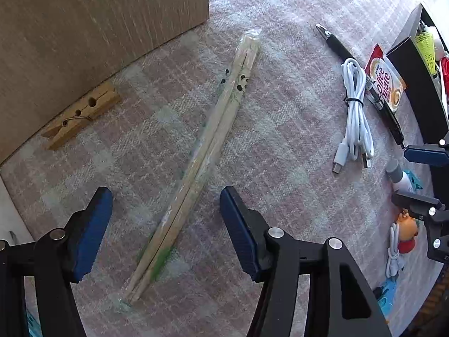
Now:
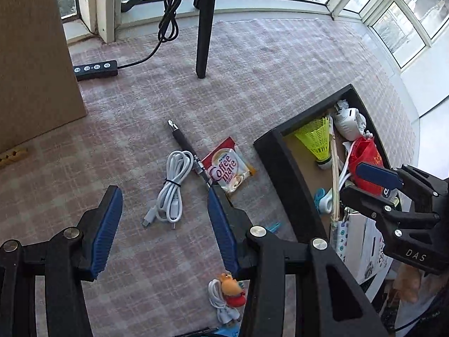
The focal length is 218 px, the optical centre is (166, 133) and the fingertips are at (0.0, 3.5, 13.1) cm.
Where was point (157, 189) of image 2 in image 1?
[338, 115]
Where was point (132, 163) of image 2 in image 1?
[301, 81]
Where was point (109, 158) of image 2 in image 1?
[269, 77]
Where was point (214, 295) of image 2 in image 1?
[392, 245]
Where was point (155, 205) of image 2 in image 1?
[345, 138]
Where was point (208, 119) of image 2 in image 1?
[346, 25]
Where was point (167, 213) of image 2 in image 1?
[363, 146]
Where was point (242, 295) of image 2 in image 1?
[413, 238]
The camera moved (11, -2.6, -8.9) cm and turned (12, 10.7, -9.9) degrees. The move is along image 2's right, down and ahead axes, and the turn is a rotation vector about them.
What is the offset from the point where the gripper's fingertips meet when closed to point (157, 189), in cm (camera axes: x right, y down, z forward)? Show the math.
Match in image 1: (338, 115)
Lens distortion: too large to triangulate
Depth ≈ 23.4 cm
Right of the camera ≈ -1.0 cm
Down from the camera ≈ 6.2 cm
From the fingertips = (right, down, depth) − fingertips = (-1.0, 6.2, 23.4) − (0.0, 3.5, 13.1) = (-1.0, 2.7, 10.3) cm
If I closed now, would that point be between the fingertips? no
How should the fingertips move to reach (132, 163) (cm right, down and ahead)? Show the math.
Match in image 1: (301, 81)
Lens distortion: too large to triangulate
Depth ≈ 24.0 cm
Right of the camera = (x − centre x) × depth / focal length = (132 − 166) × 24.0 / 218 = -3.7 cm
Down from the camera = (y − centre y) × depth / focal length = (163 − 133) × 24.0 / 218 = 3.3 cm
From the fingertips = (right, down, depth) − fingertips = (-3.7, 3.3, 24.0) − (0.0, 3.5, 13.1) = (-3.7, -0.2, 10.9) cm
If I closed now, would that point be between the fingertips? no
